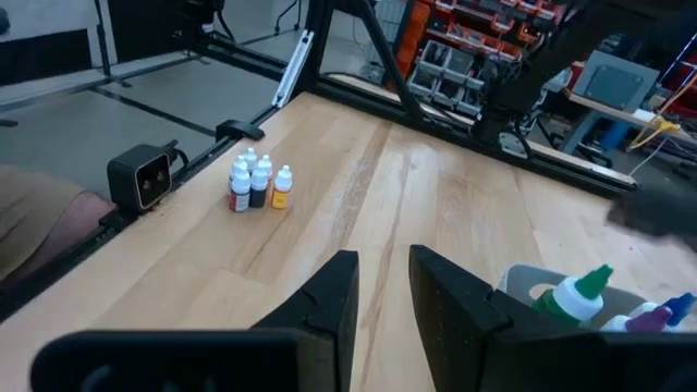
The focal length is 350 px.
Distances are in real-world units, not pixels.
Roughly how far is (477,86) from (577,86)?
1.787ft

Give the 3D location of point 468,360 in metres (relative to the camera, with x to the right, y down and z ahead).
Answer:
(0.022, 0.031, 0.066)

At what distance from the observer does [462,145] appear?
0.66 metres

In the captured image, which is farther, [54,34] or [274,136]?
[54,34]

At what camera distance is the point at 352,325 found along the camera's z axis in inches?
3.18

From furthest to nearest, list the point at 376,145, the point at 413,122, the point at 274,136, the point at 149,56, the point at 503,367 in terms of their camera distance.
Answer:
the point at 149,56, the point at 413,122, the point at 376,145, the point at 274,136, the point at 503,367

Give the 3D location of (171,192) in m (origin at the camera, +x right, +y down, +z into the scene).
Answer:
(-0.181, -0.005, 0.356)

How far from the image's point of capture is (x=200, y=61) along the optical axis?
2.87 m

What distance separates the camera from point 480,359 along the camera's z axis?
0.202ft

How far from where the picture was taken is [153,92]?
2.24 metres

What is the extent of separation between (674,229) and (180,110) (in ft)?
7.79

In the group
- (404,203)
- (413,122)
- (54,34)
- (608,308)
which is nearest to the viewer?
(608,308)

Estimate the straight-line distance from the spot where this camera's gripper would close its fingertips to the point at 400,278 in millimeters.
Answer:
248

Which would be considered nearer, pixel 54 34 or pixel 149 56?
pixel 54 34

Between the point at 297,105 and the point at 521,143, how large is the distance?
1.408 feet

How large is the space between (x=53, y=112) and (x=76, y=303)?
6.888 ft

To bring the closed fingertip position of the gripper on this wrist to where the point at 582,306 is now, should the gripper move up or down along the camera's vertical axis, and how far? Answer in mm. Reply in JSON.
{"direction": "down", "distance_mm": 54}

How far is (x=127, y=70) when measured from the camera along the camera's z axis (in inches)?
92.67

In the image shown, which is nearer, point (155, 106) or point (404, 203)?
point (404, 203)

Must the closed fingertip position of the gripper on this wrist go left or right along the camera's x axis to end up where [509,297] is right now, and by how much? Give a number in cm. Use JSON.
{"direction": "right", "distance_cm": 2.2}

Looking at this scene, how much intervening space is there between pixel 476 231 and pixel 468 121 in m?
0.35

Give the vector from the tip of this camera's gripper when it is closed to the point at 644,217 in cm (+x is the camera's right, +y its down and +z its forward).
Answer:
(12.3, -1.0, 4.9)

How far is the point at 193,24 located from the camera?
0.67 meters

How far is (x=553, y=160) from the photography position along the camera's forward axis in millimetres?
689

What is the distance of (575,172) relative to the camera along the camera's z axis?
2.207 feet

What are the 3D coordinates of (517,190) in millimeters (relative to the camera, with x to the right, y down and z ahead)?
(276, -12, 579)

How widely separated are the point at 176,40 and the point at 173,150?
0.45m
